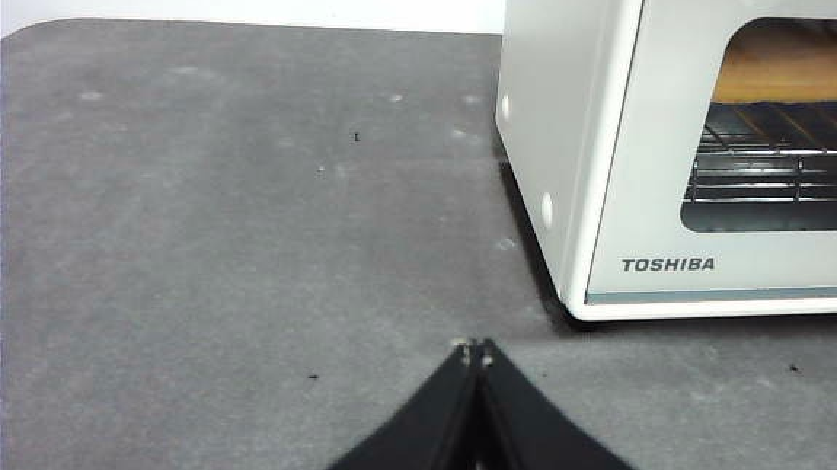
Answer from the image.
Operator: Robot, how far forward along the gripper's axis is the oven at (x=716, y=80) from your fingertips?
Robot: Approx. 15.2 centimetres
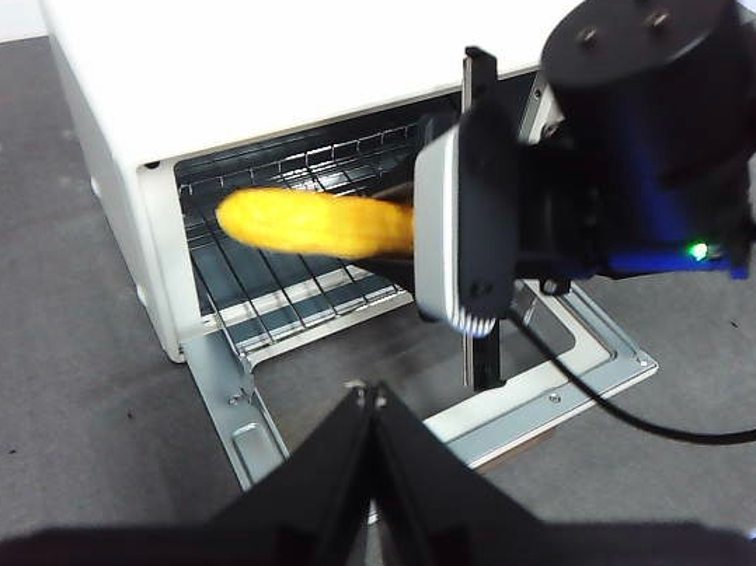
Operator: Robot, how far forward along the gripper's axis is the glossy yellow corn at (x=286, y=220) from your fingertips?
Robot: Approx. 13.0 centimetres
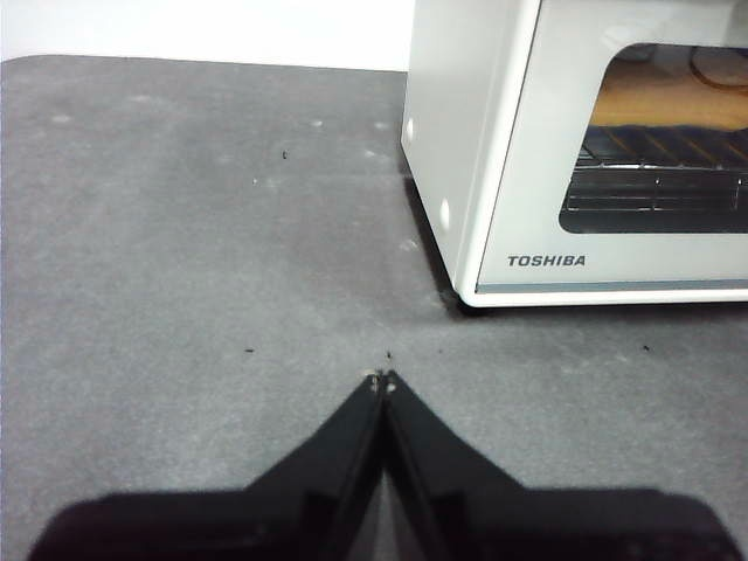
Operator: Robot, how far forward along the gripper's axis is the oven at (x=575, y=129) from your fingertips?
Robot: Approx. 12.9 centimetres
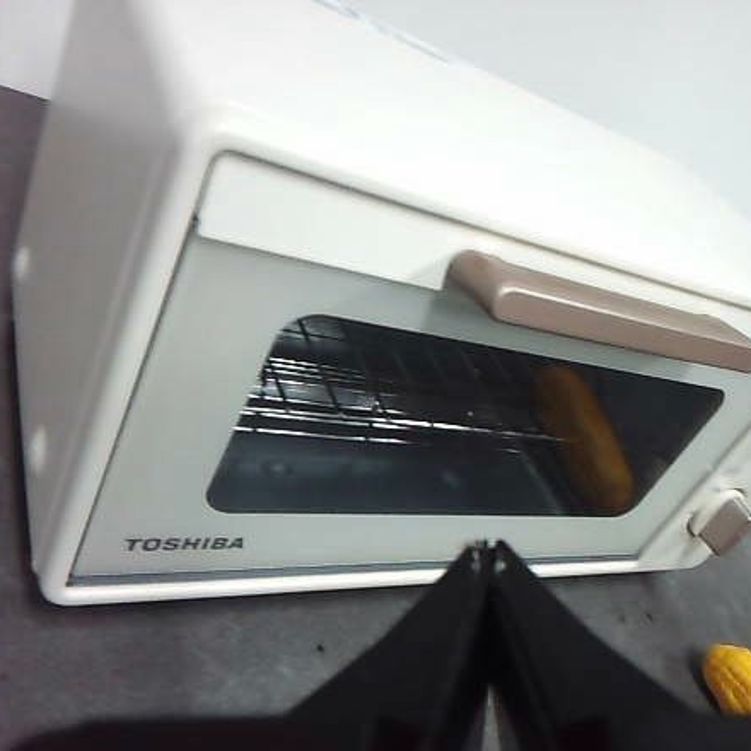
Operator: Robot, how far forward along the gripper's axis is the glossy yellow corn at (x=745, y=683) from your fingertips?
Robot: Approx. 24.0 centimetres
